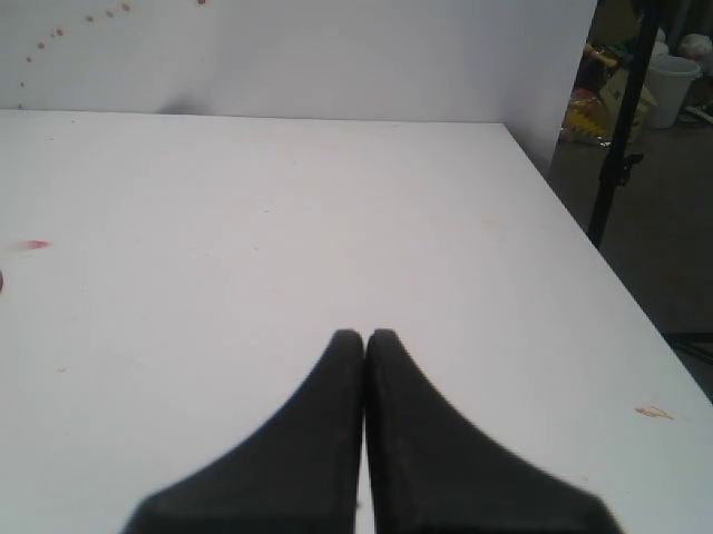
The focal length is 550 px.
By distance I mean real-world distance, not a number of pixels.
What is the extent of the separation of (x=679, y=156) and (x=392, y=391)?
3.256 meters

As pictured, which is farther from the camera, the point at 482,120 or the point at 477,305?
the point at 482,120

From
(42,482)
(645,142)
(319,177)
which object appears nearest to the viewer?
(42,482)

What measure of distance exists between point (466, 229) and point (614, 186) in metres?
0.505

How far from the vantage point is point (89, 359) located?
1.173 feet

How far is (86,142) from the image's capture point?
632 millimetres

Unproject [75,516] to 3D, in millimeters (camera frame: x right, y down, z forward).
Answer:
(-137, 133, 270)

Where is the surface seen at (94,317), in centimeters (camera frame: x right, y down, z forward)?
(-18.5, 5.1, 39.1)

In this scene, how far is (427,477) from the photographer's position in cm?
6.2

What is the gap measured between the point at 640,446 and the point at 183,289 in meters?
0.326

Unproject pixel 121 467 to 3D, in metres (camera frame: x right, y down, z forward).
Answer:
(-0.124, 0.118, 0.295)

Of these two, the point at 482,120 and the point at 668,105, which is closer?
the point at 482,120

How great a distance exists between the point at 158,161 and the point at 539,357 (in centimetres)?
44.1

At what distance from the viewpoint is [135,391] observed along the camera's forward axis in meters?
0.338

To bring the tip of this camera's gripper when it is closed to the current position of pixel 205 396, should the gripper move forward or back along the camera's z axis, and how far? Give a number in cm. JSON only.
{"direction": "forward", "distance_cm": 21.7}

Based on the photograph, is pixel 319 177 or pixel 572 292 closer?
pixel 572 292

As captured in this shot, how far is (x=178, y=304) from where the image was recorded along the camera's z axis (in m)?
0.408

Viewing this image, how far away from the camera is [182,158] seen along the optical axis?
0.615 metres

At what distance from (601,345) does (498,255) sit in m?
0.122

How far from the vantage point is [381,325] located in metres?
0.403

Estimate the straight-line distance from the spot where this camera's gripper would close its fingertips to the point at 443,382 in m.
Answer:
0.252

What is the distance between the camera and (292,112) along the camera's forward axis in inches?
28.84

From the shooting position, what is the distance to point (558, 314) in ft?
1.402

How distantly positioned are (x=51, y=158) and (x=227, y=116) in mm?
220

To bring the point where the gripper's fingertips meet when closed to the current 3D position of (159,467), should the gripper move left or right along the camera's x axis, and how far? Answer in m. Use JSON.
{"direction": "left", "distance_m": 0.106}

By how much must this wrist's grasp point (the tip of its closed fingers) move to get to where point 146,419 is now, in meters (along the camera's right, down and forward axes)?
(-0.123, 0.068, 0.201)

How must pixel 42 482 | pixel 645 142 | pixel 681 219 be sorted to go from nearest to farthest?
pixel 42 482, pixel 681 219, pixel 645 142
